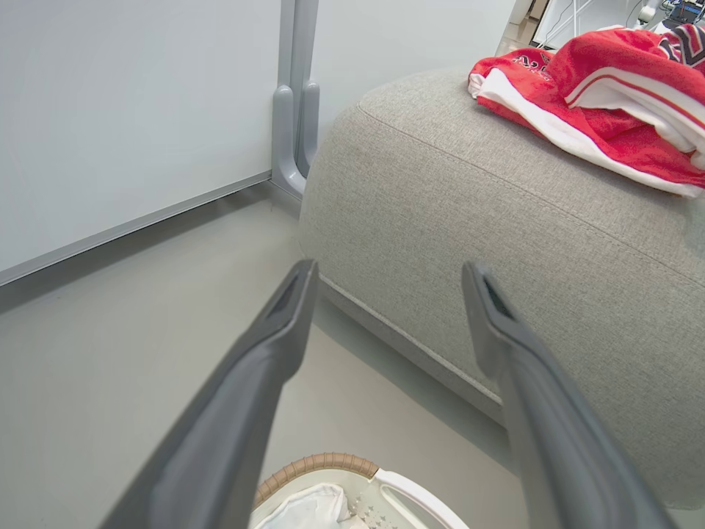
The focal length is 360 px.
Input: Estimate how far from the lens the spot at [333, 245] is. Report lengths in cm. Tell me briefly.
Output: Around 42 cm.
Input: Which object has the greater depth, the spot at [369, 397] or the spot at [562, 262]? Tell me briefly.
Output: The spot at [369, 397].
Input: Is the spot at [255, 156] less than 40 cm away from where the picture was taken? Reply YES or NO.
Output: NO.
Input: which one is more distant the spot at [114, 298] or the spot at [604, 109]
Tell me briefly.
Output: That would be the spot at [114, 298].
Input: Can you tell how far the spot at [593, 85] is from the camera (cm)? Tell me briefly.
Output: About 30 cm from the camera.
